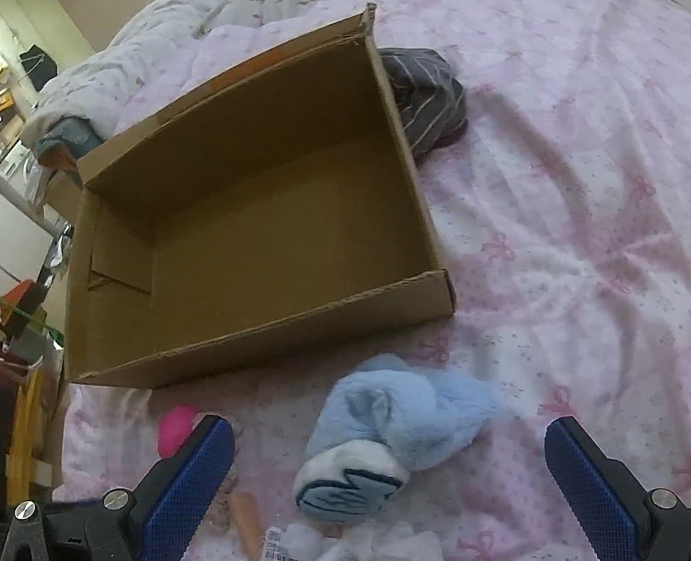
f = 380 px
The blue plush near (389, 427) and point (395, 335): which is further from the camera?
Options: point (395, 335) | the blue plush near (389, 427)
point (395, 335)
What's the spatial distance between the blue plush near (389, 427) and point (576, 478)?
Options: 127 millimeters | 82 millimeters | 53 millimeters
82 millimeters
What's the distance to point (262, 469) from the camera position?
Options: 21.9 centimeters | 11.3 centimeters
21.9 centimeters
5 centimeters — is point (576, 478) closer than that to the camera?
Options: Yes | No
No
